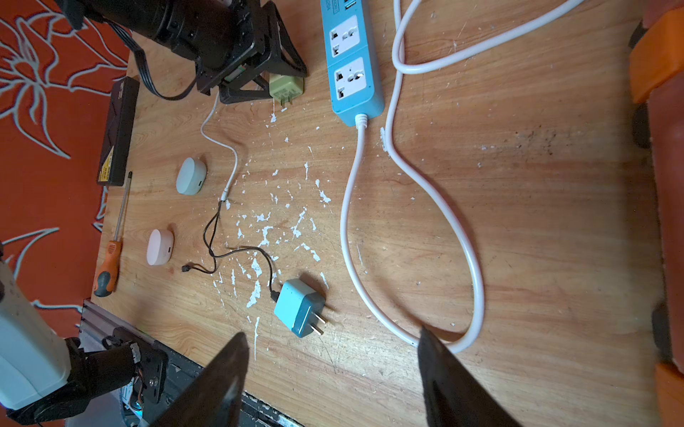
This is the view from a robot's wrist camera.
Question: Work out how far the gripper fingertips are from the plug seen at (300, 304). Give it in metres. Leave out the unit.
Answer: 0.166

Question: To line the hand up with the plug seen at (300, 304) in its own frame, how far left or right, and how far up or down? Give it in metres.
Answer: 0.037 left / 0.109 down

